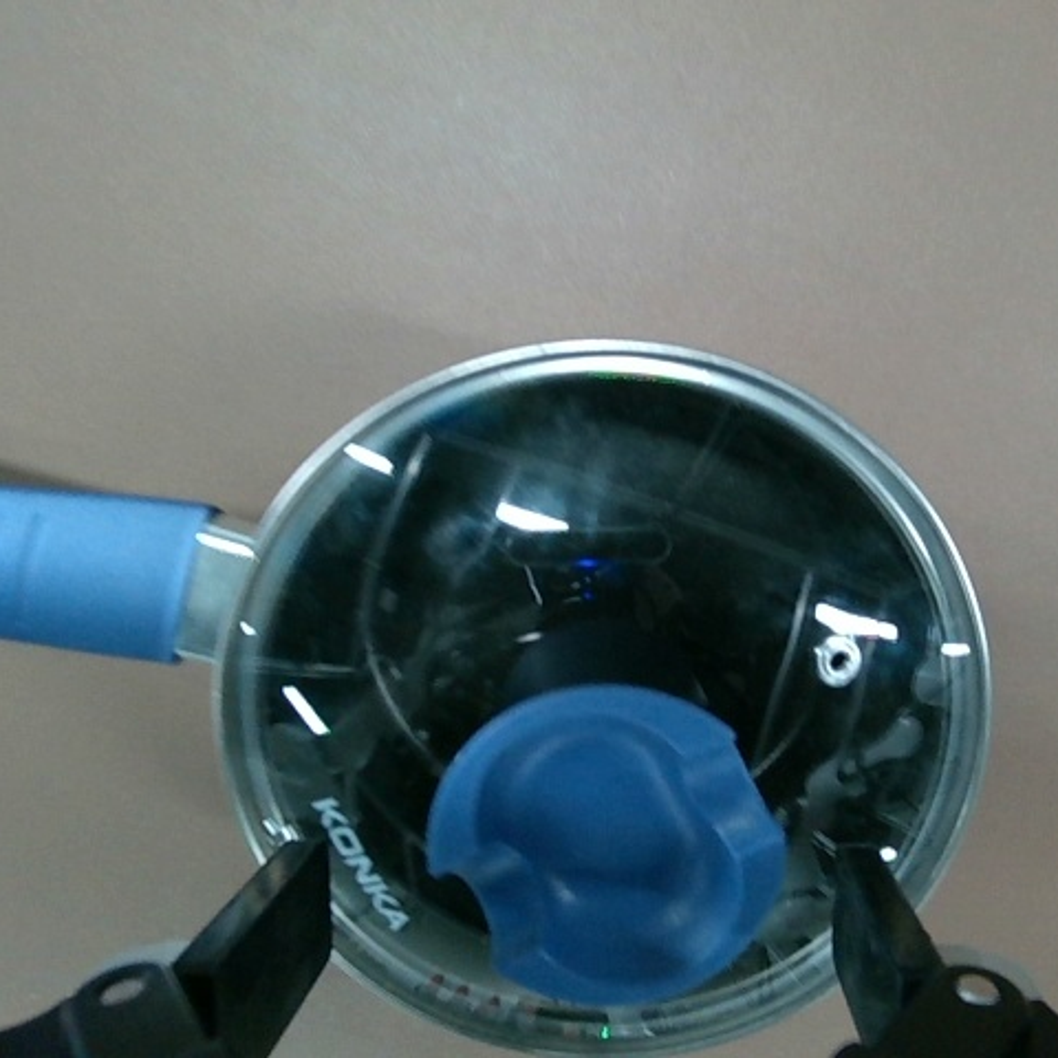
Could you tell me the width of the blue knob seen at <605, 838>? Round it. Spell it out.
five centimetres
